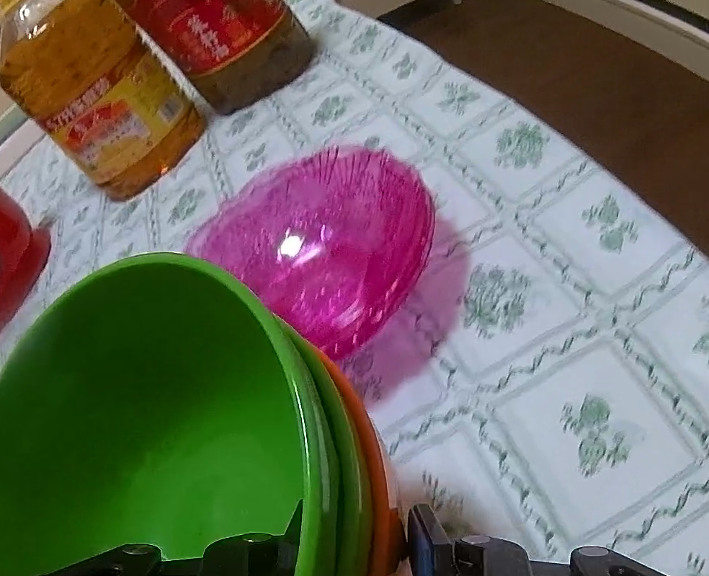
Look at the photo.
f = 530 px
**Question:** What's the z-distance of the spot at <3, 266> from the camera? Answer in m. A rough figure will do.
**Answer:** ~0.59 metres

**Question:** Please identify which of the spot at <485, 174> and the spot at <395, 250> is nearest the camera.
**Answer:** the spot at <395, 250>

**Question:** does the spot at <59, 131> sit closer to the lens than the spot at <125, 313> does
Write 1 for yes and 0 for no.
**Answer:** 0

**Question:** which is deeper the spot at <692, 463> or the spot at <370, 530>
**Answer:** the spot at <692, 463>

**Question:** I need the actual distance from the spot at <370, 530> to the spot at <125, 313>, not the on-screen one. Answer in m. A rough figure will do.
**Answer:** ~0.10 metres

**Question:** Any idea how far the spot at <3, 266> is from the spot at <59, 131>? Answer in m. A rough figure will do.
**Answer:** ~0.19 metres

